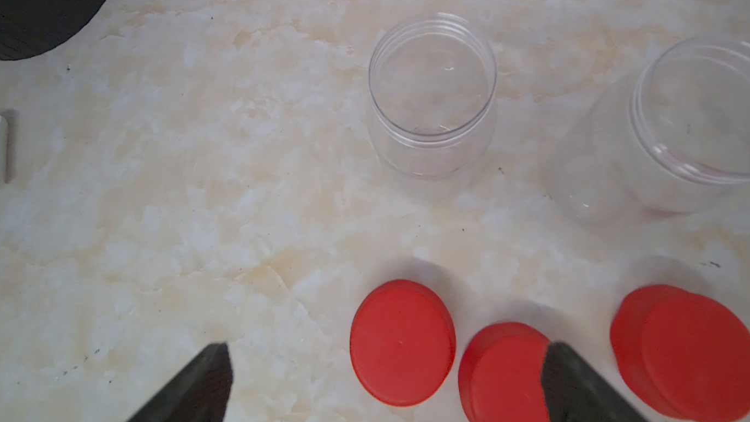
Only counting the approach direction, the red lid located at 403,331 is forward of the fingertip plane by 10.0 centimeters.
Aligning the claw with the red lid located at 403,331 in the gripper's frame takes 1.0 centimeters to the right and 10.4 centimeters down.
